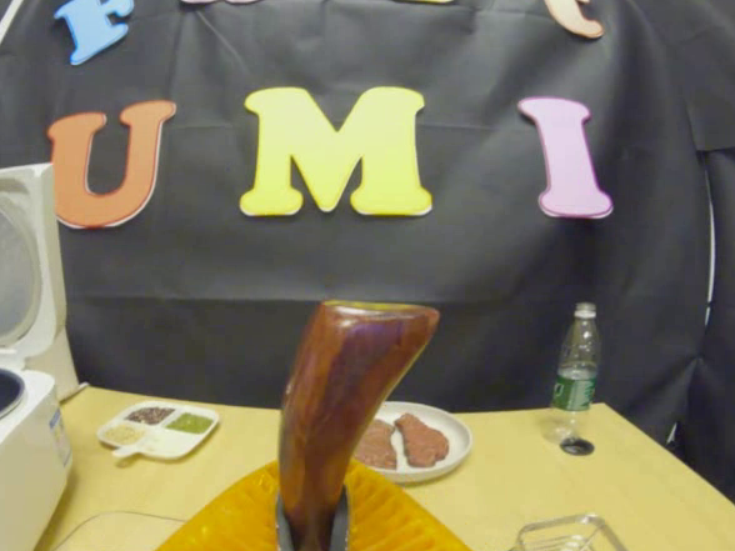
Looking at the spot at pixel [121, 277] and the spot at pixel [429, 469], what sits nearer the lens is the spot at pixel [429, 469].
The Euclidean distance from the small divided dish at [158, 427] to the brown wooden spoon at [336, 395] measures 554 millimeters.
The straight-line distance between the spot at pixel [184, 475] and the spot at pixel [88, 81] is 949 millimeters.
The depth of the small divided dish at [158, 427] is 493 millimeters.
